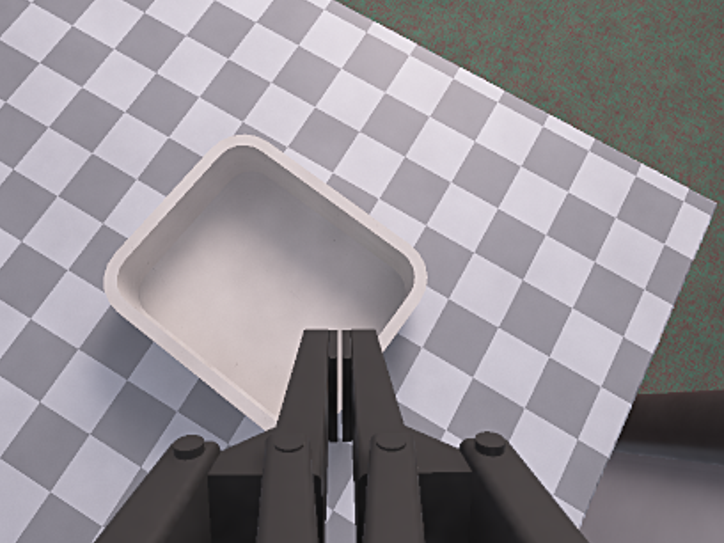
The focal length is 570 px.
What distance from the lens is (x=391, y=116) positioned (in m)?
0.411

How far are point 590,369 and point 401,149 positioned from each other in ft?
0.635

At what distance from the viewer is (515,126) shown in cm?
41.5

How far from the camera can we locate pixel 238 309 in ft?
1.206

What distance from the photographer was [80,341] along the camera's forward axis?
14.15 inches

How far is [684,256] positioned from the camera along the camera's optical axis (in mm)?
400

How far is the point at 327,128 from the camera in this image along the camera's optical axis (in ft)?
1.329

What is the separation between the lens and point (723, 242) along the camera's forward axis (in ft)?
4.075

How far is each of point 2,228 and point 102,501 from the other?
7.36 inches

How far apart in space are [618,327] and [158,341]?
0.291 m

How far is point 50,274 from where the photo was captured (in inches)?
14.48

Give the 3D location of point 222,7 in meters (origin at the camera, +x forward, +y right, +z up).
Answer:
(0.423, -0.105, 0.199)

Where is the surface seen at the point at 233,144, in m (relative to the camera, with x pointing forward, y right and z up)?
(0.351, -0.080, 0.079)

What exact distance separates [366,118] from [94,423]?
0.268 m
